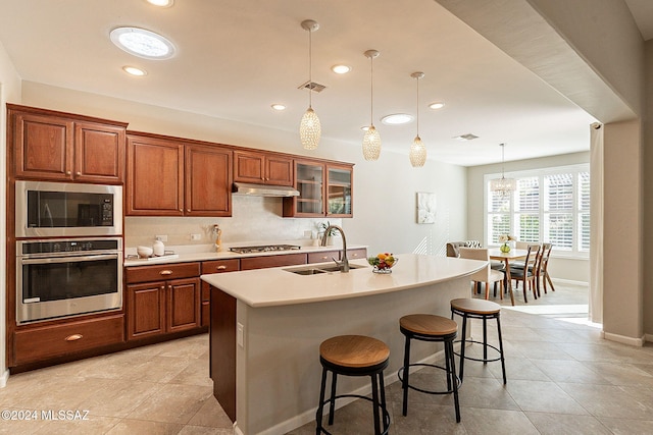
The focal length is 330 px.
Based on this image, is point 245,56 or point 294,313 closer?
point 294,313

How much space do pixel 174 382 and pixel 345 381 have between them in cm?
142

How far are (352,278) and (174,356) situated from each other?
2.07m

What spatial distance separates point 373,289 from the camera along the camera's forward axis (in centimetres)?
205

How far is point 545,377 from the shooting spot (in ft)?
9.09

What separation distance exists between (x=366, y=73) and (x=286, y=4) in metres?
1.16

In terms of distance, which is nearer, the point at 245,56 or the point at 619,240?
the point at 245,56

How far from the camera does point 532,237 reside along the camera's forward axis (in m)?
7.36

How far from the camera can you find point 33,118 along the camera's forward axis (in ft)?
9.11

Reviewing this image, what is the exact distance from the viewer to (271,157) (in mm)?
4598

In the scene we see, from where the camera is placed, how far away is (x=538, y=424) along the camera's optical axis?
2141 millimetres

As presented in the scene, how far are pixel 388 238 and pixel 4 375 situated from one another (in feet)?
18.2

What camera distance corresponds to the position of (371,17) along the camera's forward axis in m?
2.19

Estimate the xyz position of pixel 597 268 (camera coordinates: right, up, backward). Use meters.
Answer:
(3.37, -0.64, -4.09)

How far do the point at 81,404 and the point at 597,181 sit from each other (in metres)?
5.73

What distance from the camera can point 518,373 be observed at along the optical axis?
9.35 ft

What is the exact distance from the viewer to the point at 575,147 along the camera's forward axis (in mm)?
6180

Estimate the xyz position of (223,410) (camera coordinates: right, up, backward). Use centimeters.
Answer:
(-71, -134, -228)

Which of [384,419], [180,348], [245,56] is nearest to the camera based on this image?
[384,419]

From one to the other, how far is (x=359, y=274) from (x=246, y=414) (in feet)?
3.99

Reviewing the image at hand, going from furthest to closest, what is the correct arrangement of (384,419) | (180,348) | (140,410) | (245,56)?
(180,348)
(245,56)
(140,410)
(384,419)

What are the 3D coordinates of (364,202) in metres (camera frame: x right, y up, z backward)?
(0.72, 0.29, -6.16)

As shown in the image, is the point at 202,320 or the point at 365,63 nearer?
the point at 365,63
